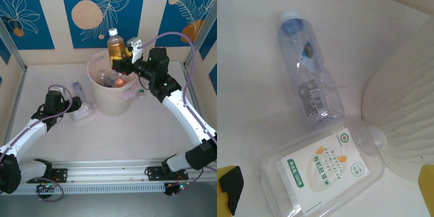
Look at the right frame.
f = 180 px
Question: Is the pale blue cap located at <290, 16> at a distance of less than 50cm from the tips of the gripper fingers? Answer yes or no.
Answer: yes

